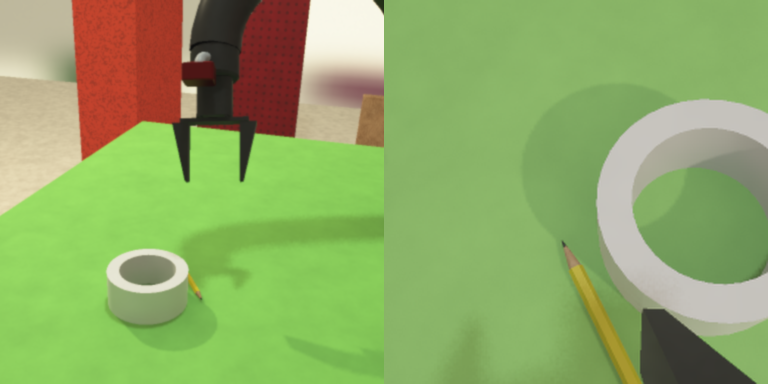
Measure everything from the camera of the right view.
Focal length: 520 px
gripper advance to level with the pencil (cm): 12.9
sideways move to the pencil (cm): right: 4.1
depth at the roll of tape (cm): 26.9
